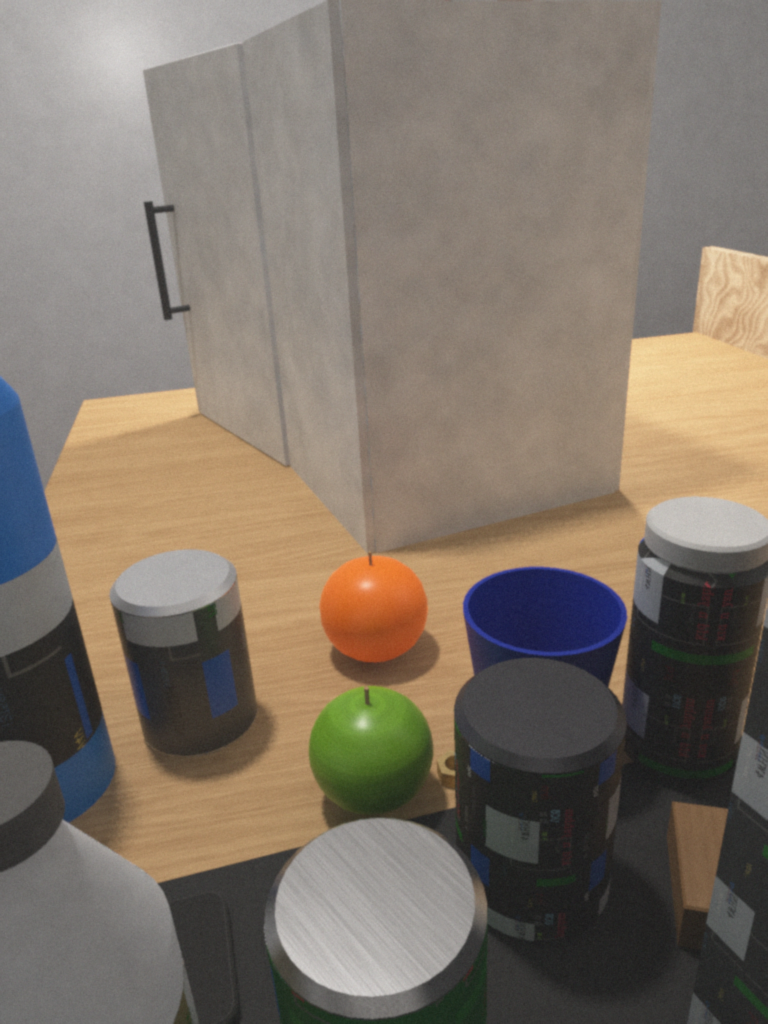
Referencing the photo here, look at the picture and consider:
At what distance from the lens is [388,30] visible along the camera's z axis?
21.24 inches

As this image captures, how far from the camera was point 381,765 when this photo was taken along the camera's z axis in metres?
0.398

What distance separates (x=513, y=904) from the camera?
1.139 ft

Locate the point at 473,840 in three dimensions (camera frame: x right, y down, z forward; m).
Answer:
(0.040, 0.146, 0.348)

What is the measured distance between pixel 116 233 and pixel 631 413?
6.355 ft

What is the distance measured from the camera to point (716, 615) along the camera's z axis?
1.255ft

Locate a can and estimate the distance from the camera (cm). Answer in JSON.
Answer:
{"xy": [538, 793], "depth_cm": 31.5}

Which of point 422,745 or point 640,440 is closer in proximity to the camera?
point 422,745

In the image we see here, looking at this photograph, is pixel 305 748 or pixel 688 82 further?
pixel 688 82

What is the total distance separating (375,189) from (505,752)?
429mm

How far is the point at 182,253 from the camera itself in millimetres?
972

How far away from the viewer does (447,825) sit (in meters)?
0.421

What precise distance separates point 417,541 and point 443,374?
0.509 ft

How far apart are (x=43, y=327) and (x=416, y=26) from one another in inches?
84.67

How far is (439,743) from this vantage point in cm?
48.2

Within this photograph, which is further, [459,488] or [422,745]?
[459,488]

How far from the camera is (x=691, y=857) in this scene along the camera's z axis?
1.192 feet

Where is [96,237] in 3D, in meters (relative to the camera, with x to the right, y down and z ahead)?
(-0.872, -0.833, 2.371)
